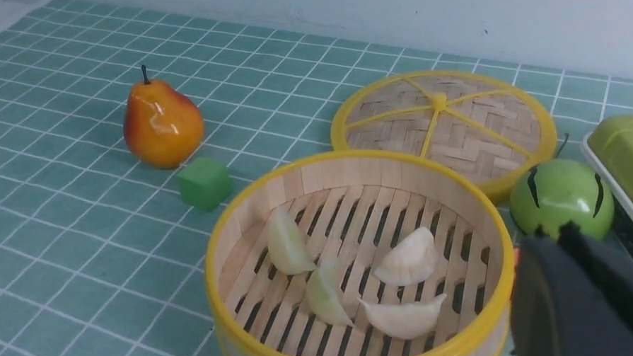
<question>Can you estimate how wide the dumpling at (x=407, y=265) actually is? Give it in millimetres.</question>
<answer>31 millimetres</answer>
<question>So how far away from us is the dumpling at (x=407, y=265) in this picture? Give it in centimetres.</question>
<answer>Roughly 47.6 centimetres from the viewpoint.</answer>
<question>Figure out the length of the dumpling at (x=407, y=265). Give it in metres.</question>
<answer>close to 0.047 metres</answer>
